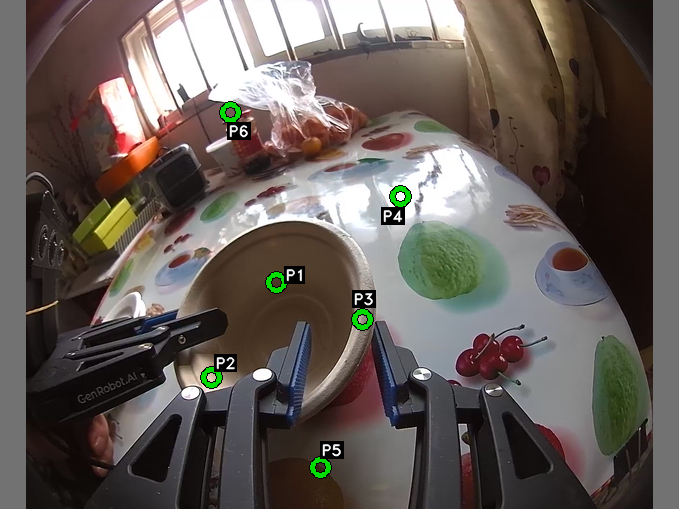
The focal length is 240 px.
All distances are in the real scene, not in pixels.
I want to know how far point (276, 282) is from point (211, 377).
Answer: Approximately 3.2 inches.
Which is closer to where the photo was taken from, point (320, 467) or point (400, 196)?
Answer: Point (320, 467).
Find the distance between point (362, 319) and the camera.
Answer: Approximately 3.9 inches.
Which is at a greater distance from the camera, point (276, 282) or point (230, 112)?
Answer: Point (230, 112).
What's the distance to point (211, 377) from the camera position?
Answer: Approximately 4.7 inches.
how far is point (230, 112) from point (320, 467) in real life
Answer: Approximately 32.9 inches.
